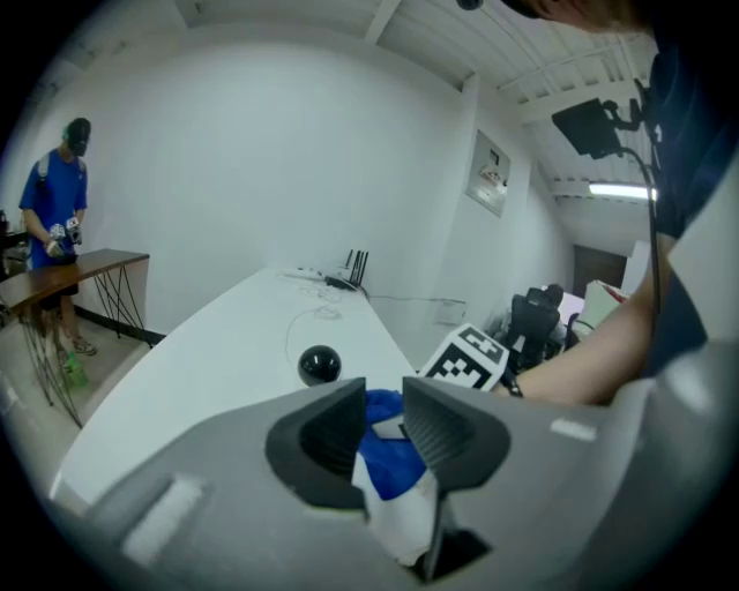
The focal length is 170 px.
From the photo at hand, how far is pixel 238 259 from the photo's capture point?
34.28 inches

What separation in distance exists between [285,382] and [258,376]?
0.052m

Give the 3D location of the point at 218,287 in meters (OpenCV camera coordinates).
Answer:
(-0.975, -0.035, 0.869)

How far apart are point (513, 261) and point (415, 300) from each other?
3.480 ft

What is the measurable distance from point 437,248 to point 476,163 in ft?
2.243

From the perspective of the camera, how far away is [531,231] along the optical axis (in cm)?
138.7

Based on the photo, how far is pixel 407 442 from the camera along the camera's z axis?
0.183 metres

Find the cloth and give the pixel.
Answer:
(390, 462)

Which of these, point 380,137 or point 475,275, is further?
point 475,275

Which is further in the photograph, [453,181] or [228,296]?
[453,181]

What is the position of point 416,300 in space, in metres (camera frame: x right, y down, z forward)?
(0.301, 0.052, 1.254)

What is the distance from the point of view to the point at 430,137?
958 millimetres

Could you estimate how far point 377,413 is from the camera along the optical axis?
0.686 feet

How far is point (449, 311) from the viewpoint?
1236mm

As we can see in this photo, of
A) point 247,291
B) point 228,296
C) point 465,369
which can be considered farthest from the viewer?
point 247,291

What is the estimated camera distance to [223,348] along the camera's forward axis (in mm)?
288

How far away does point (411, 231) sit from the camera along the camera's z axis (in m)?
1.155

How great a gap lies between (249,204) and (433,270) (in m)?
1.205
